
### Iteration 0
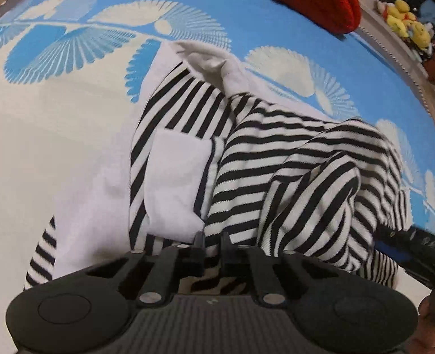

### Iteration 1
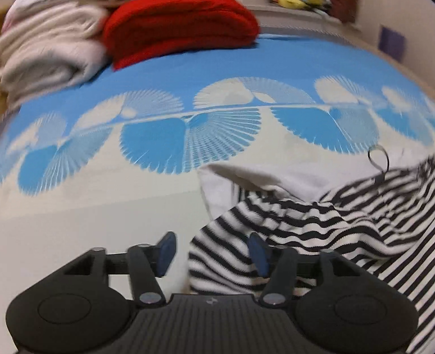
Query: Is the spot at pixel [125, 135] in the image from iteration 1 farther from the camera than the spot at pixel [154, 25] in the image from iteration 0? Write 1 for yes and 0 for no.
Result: 1
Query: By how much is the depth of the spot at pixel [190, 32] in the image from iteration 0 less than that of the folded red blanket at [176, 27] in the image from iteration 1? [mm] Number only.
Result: 293
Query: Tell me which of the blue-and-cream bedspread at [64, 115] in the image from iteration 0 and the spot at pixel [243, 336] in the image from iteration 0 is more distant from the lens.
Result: blue-and-cream bedspread at [64, 115] in the image from iteration 0
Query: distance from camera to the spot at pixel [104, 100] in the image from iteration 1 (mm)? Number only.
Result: 481
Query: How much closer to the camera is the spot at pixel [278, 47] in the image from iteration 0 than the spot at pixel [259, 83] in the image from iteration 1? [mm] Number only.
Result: 154
